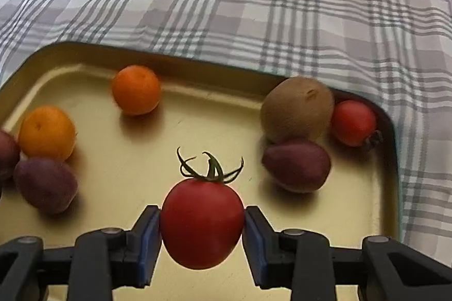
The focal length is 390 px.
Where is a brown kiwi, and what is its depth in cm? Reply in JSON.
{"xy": [298, 107], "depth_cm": 25.3}
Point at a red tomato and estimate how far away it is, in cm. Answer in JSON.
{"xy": [352, 125], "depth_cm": 26.7}
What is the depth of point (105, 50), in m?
0.321
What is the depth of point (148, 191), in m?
0.266
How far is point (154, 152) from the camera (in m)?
0.286
